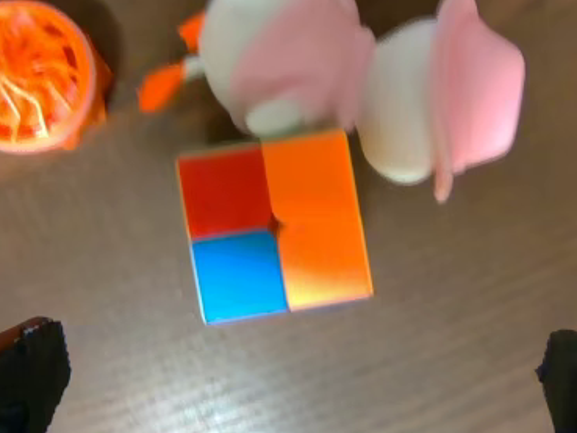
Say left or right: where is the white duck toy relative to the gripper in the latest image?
Right.
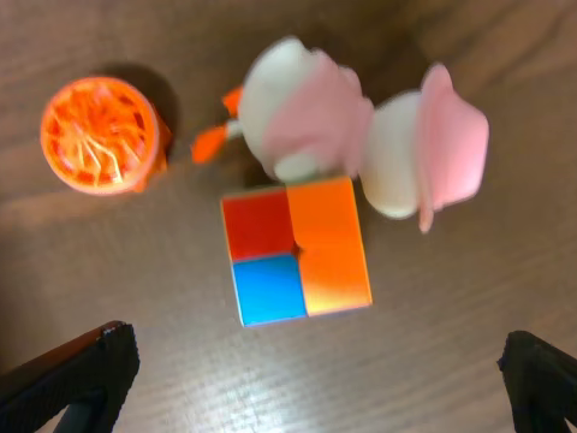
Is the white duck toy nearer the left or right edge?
Right.
